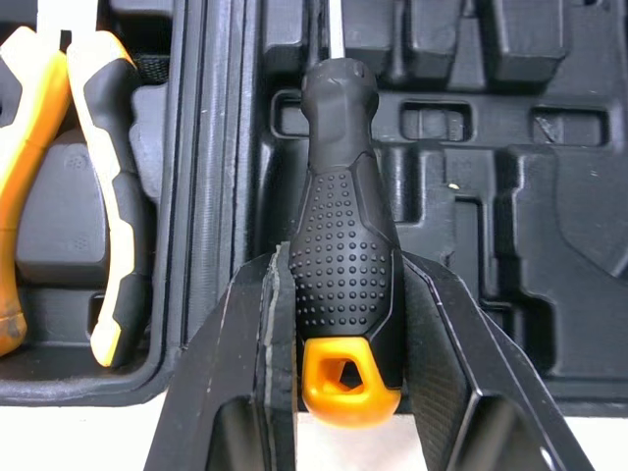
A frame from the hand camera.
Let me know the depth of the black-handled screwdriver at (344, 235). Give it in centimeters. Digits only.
7.8
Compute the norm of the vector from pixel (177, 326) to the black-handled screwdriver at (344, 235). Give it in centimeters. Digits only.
5.8
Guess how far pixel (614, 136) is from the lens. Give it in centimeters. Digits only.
12.5
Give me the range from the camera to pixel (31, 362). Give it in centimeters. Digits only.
11.5
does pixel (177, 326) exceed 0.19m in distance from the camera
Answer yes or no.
No
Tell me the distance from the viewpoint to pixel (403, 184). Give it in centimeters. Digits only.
12.0
